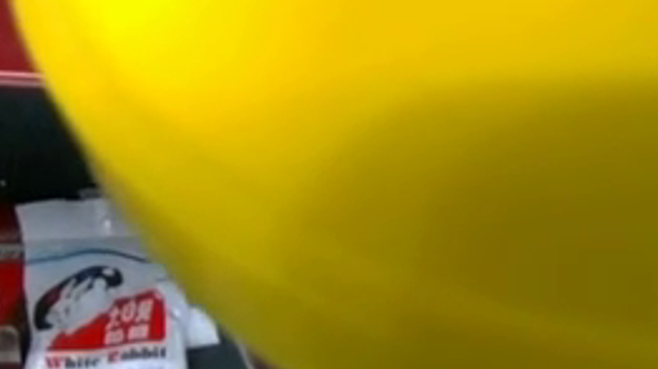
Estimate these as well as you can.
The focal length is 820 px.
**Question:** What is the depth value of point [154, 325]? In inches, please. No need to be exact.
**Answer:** 26 inches.

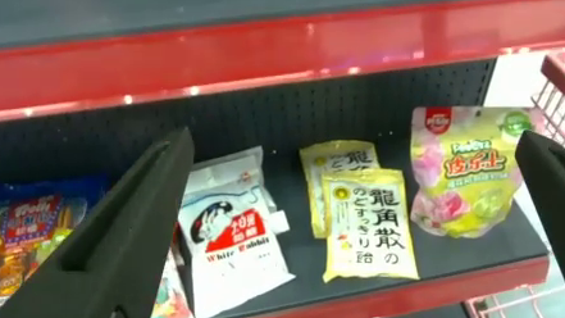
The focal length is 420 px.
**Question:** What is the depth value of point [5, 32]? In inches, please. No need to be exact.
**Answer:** 11 inches.

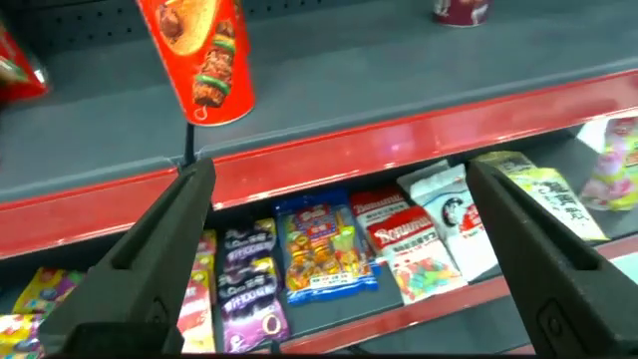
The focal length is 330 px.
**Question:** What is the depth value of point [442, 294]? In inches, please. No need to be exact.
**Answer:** 23 inches.

